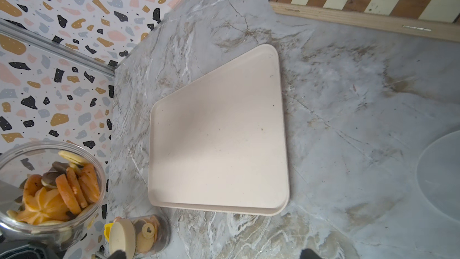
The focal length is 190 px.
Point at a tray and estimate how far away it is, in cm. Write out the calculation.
Pixel: (218, 153)
Endpoints: (208, 73), (220, 211)
Size in pixels = √((220 - 208)² + (211 - 73)²) = 139 px
Real size ≈ 27.1 cm
Depth = focal length · real size / size in pixels = 190 · 27.1 / 139 = 37.0 cm
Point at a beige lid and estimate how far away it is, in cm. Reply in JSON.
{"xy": [122, 237], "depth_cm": 37.2}
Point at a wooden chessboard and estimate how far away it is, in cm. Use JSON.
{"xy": [396, 3], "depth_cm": 19.7}
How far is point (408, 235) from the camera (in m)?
0.194
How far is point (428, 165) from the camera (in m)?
0.190
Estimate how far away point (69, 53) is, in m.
0.722
